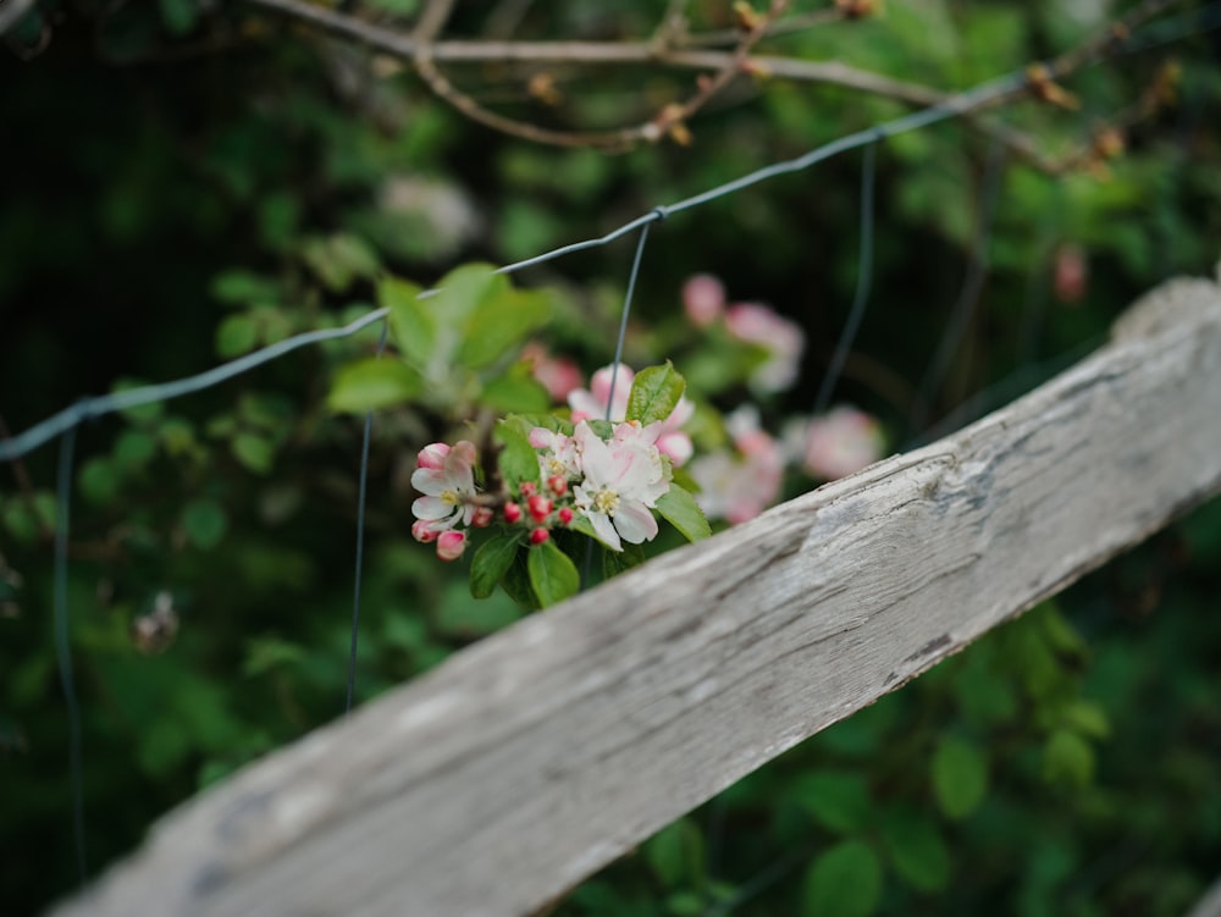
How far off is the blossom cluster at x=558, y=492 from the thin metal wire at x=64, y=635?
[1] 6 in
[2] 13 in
1
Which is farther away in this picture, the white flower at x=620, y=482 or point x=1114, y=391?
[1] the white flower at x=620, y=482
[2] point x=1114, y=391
2
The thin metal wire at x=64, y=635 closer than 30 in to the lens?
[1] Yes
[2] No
1
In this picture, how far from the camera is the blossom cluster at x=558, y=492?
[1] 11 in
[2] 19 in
2
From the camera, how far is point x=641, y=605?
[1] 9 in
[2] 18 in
2
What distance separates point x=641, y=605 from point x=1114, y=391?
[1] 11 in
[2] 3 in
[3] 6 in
1
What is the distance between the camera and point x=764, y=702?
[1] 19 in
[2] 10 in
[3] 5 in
1
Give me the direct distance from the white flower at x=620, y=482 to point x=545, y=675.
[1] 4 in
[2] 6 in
1
